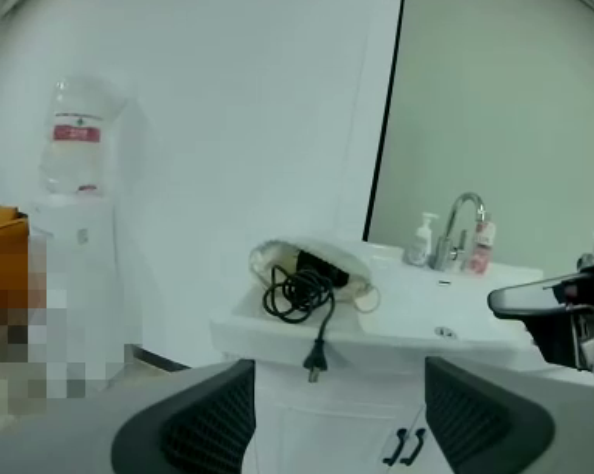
**How far is the spot at (300, 381) from me, looking through this camera? A rough figure will do.**
about 331 mm

**Okay, the spot at (436, 281) versus the spot at (317, 183): which one's closer to the camera?**
the spot at (436, 281)

**Taking the spot at (256, 336) as the reference, how far behind it is the spot at (341, 51) in depth? A rough figure will do.**
about 379 mm

**What's the depth of the spot at (210, 234) in this frame? A rough figure will do.**
about 875 mm

**Checking: how far is the spot at (458, 372) from my camera right now? A rough figure will do.**
about 58 mm

**In the actual world, the spot at (210, 234) is how far from the spot at (458, 372)? A rough figure will do.**
about 900 mm

